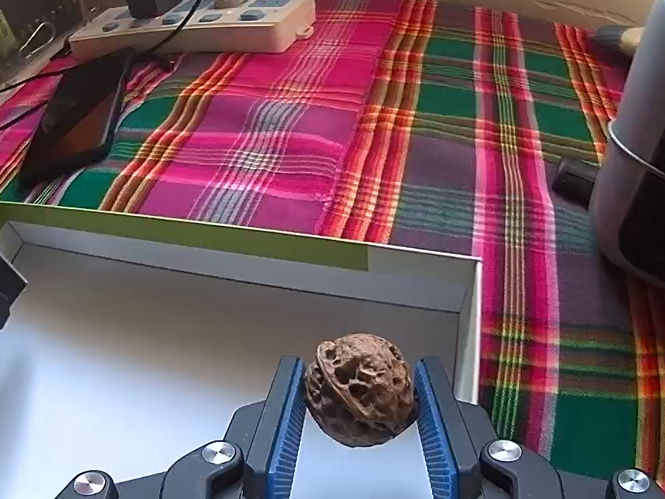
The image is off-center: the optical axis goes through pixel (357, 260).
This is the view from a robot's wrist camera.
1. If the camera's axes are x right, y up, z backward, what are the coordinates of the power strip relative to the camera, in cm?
-6.4, 18.0, -28.6
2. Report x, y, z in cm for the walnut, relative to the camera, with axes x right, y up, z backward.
0.0, -2.9, -10.3
